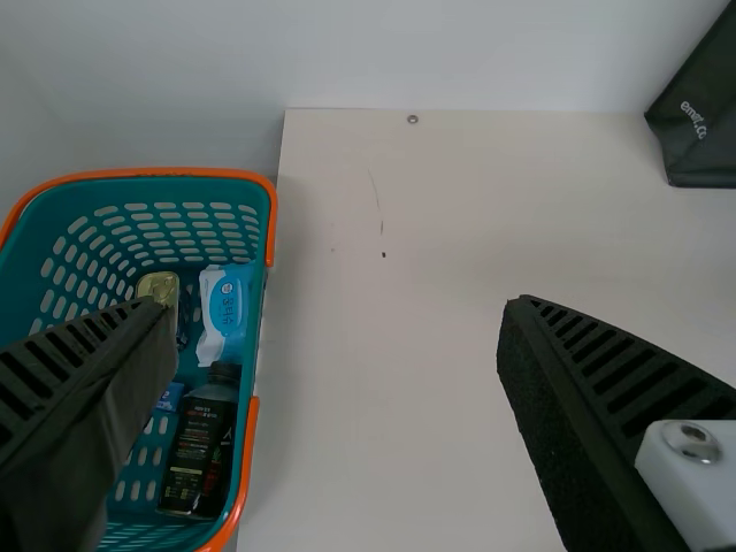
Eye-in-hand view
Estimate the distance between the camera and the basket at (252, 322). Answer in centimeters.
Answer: 41.3
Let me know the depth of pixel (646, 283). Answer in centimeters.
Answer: 49.0
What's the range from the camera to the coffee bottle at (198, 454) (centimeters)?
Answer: 47.0
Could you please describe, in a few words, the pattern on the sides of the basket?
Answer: Rows of small oval holes
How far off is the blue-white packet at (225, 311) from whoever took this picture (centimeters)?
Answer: 55.9
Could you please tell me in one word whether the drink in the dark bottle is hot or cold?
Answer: Unknown
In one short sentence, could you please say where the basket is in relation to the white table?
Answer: The basket is next to the white table, on its left side.
